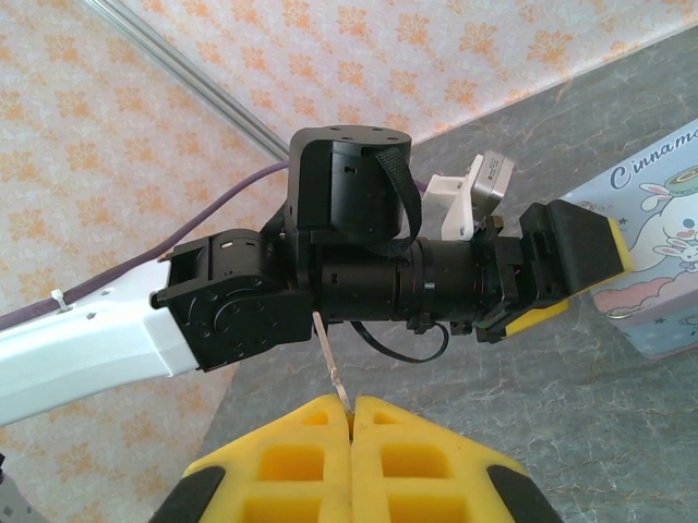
depth from camera for pixel (111,206)
1. 38.4 centimeters
2. 73.9 centimeters

2.

i need the depth for pixel (16,337)
1. 22.7 centimeters
2. 11.4 centimeters
3. 5.7 centimeters

1.

Is the gap between the camera and pixel (358,421) smaller than 10 centimeters?
1. Yes
2. No

1.

Of the two, pixel (361,76) and pixel (496,420), which one is farther back?
1. pixel (496,420)
2. pixel (361,76)

2.

which is deeper pixel (509,353) or pixel (600,453)
1. pixel (509,353)
2. pixel (600,453)

1.

How much distance lies between pixel (509,353) and pixel (361,76), point to point?
1. 29.7 centimeters
2. 94.4 centimeters
3. 52.9 centimeters
4. 16.6 centimeters

3.

